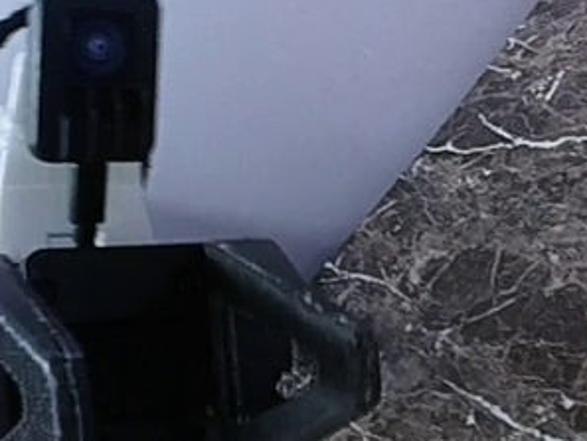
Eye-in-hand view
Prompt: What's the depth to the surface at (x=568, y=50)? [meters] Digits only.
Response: 0.617

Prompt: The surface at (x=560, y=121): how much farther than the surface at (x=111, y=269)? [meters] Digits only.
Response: 0.383

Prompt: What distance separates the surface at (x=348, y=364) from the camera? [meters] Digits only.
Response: 0.125

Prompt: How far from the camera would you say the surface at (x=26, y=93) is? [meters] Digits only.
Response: 0.174

